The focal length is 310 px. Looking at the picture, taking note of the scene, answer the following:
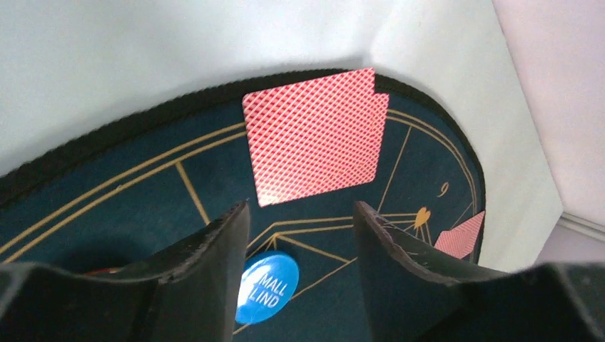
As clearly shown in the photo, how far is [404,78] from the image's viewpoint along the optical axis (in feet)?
0.692

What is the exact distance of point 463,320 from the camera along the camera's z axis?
53mm

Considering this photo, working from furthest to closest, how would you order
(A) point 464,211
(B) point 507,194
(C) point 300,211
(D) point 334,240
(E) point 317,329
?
(B) point 507,194 > (A) point 464,211 > (E) point 317,329 > (D) point 334,240 > (C) point 300,211

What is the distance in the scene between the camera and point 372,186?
228 mm

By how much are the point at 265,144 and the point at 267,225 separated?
0.165 feet

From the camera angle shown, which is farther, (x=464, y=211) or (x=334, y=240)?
(x=464, y=211)

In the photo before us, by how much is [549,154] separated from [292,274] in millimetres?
462

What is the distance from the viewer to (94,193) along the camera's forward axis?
122 mm

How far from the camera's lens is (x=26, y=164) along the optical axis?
108 millimetres

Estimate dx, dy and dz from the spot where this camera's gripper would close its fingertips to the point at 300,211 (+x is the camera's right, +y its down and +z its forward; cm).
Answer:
(0.0, 0.7, 4.4)

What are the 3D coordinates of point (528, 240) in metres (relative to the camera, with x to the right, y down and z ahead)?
(0.420, 0.129, 0.570)

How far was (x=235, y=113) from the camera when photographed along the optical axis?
146 millimetres

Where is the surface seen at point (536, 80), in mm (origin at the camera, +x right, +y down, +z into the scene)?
(241, -96, 317)

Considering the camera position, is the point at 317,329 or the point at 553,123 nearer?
the point at 317,329

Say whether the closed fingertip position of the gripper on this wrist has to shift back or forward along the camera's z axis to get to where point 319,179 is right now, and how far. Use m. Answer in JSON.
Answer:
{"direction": "forward", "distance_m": 0.044}

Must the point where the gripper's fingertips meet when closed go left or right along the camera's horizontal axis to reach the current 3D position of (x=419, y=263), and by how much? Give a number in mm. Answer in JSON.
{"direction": "right", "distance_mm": 31}

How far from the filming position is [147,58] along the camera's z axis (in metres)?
0.121

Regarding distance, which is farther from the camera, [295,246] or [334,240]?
[334,240]

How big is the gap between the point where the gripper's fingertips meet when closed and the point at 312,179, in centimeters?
4.3

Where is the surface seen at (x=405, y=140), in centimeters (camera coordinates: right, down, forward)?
(7.6, -2.4, 23.2)

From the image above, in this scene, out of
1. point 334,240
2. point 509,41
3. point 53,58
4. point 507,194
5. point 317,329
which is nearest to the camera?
point 53,58

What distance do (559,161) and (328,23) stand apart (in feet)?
1.579

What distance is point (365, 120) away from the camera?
0.199m

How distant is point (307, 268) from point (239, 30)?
0.158m

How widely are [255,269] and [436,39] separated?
0.656ft

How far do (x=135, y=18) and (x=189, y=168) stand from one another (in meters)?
0.063

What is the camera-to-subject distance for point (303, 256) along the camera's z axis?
0.210m
